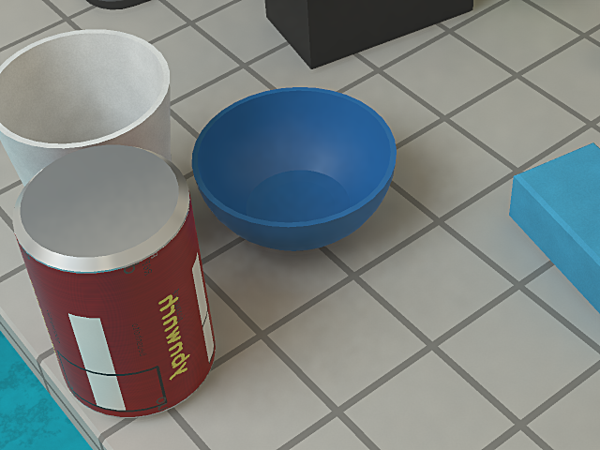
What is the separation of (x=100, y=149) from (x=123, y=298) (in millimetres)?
71

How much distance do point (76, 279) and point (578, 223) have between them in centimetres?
24.7

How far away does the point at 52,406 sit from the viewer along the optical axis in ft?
5.299

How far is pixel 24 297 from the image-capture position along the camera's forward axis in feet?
1.923

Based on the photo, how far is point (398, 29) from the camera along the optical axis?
0.712 m

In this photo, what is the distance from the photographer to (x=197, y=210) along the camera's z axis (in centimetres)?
62.3

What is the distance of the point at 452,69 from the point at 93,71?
9.02 inches

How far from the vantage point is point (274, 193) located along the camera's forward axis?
0.623 metres

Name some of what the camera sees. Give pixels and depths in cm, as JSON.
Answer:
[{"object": "can", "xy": [118, 277], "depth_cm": 45.8}]

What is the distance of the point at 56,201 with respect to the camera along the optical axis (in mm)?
476

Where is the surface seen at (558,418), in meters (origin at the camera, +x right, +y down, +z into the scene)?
(0.117, 0.088, 0.519)

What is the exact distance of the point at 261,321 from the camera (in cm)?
56.7

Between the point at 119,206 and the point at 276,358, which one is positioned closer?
the point at 119,206

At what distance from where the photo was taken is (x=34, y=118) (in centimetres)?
57.5

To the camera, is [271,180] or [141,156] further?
[271,180]

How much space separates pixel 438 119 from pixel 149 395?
250 mm

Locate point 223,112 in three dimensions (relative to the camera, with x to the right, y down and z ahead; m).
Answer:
(-0.041, -0.060, 0.612)

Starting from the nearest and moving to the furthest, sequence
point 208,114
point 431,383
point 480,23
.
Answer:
point 431,383 → point 208,114 → point 480,23
